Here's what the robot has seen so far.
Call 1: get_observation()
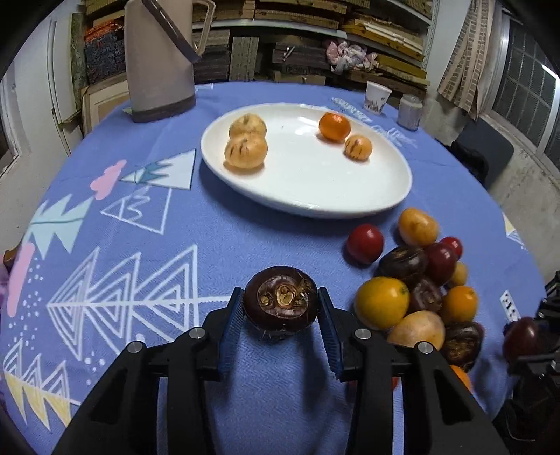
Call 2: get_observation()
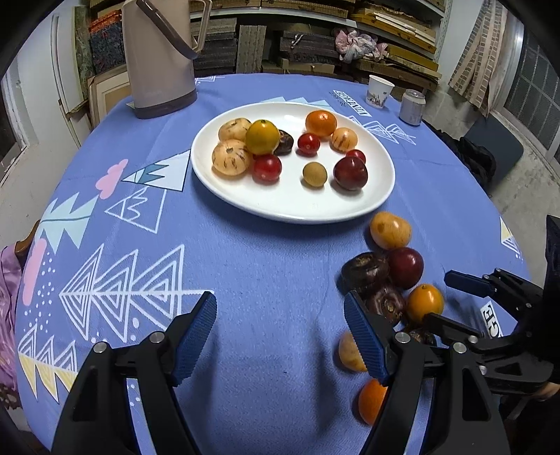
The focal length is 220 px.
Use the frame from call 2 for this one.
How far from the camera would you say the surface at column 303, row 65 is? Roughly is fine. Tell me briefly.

Close to 41 inches.

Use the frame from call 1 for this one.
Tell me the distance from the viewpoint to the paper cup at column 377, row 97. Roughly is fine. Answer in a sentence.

I'd estimate 17 inches.

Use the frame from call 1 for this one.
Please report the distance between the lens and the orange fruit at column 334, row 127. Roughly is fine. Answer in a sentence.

The depth is 11 inches.

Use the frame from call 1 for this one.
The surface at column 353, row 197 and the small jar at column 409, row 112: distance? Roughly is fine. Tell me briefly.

Roughly 17 inches.

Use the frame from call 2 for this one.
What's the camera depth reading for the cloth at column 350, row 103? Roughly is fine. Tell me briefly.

Around 18 inches.

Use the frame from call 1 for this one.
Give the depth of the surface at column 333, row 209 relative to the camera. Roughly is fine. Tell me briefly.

6 inches.

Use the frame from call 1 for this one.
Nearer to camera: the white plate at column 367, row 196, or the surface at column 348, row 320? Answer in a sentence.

The surface at column 348, row 320 is nearer the lens.

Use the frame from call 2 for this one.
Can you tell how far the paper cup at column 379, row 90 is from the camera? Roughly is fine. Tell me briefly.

Maybe 17 inches.

